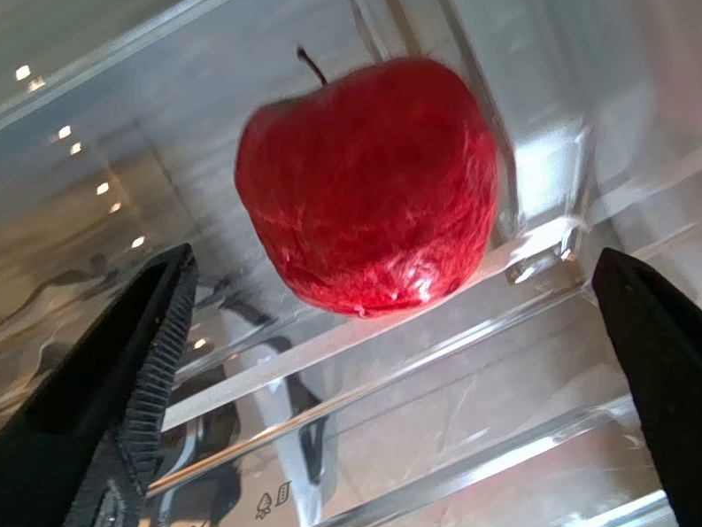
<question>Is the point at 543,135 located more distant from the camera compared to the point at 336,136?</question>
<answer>Yep.</answer>
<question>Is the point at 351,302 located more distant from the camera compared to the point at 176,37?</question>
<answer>Nope.</answer>
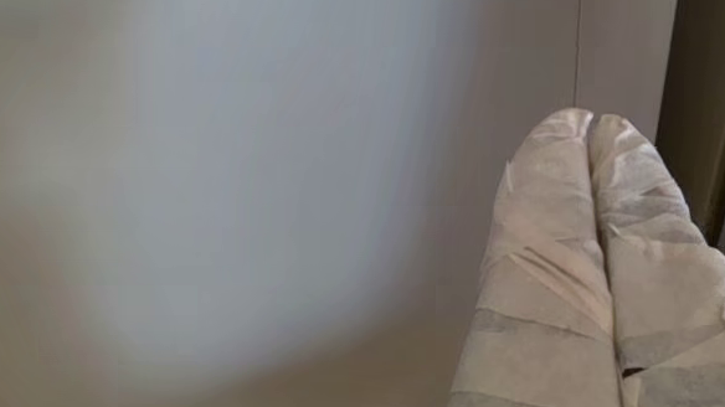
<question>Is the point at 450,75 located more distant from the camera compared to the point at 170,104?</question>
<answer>Yep.</answer>
